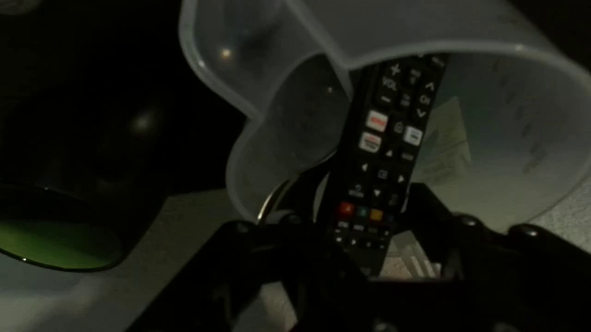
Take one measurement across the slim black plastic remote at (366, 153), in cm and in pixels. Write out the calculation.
Physical size ≈ 3.8 cm
Edge pixels: (337, 145), (413, 167)
Apparent size = √((413 - 337)² + (167 - 145)²) = 79 px
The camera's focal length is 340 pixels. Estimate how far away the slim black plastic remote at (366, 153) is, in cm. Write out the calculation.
Distance from the camera = focal length × physical size / apparent size = 340 × 3.8 / 79 = 16.4 cm
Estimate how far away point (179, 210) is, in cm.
31.7
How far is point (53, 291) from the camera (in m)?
0.284
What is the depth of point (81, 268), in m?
0.214
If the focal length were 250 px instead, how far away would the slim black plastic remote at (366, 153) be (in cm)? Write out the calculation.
Distance from the camera = focal length × physical size / apparent size = 250 × 3.8 / 79 = 12.0 cm
